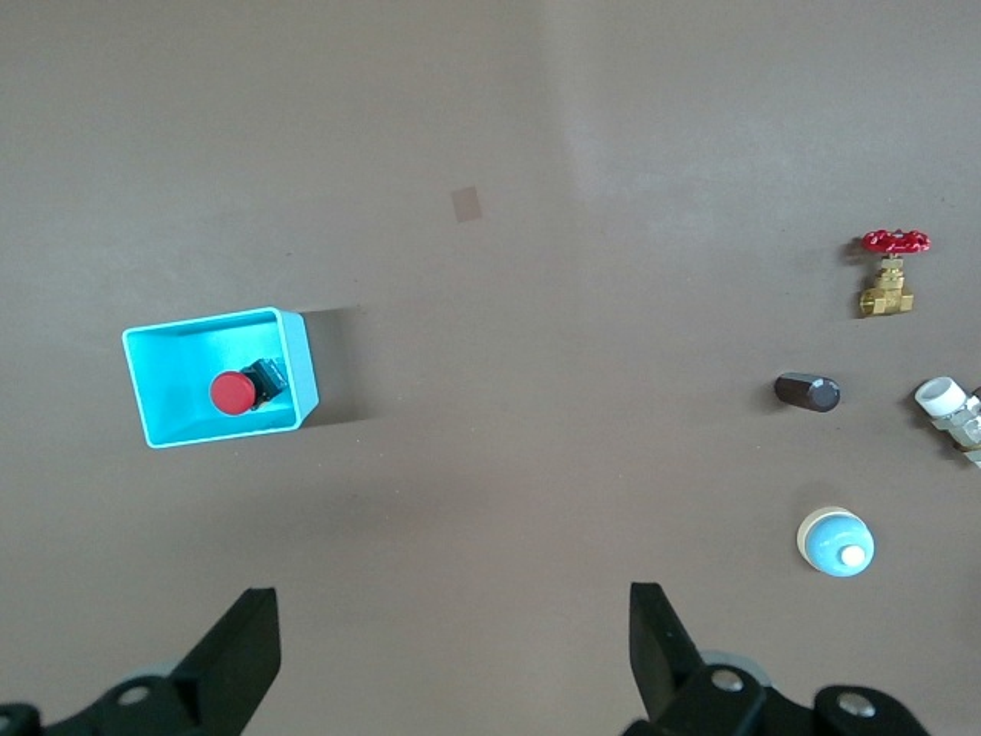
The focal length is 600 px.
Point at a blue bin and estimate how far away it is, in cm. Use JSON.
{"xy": [299, 374], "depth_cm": 53.9}
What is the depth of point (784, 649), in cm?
60.2
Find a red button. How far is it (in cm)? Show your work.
Position in the image: (235, 393)
Opposite edges: (210, 393), (256, 393)
Size in the image = 256 − 210 = 46 px
Actual size ≈ 4.0 cm
Depth = focal length × actual size ÷ size in the image = 600 × 4.0 ÷ 46 = 52.2 cm
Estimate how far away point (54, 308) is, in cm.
58.6
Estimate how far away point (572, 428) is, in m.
0.578
